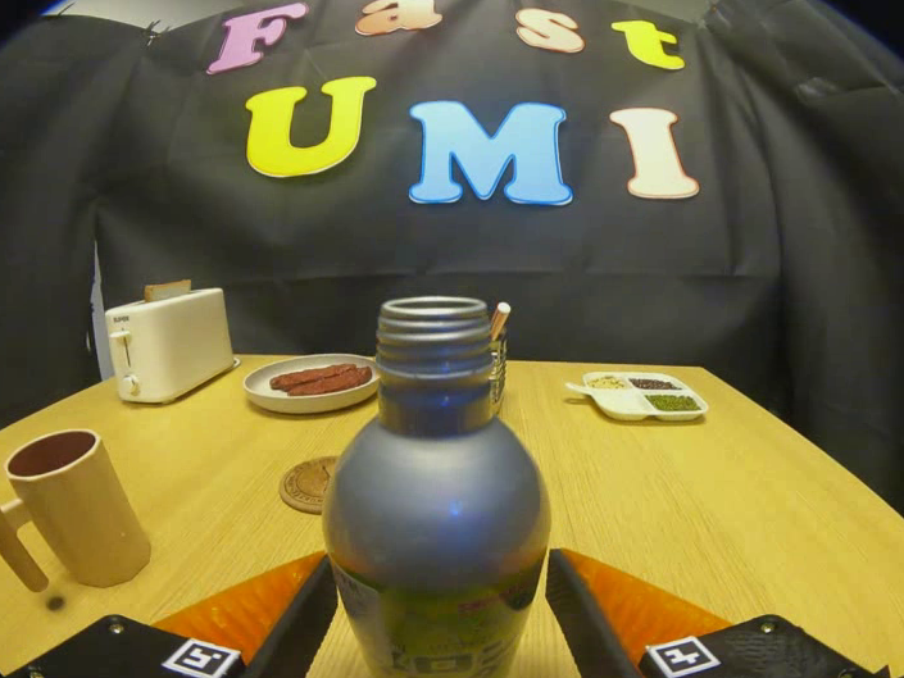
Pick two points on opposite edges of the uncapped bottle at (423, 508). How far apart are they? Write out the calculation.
True size: about 5.6 cm
Edges: (323, 508), (548, 508)
Apparent size = 548 - 323 = 225 px
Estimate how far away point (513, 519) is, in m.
0.09
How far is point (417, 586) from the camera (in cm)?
8.7
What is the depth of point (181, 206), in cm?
77.6
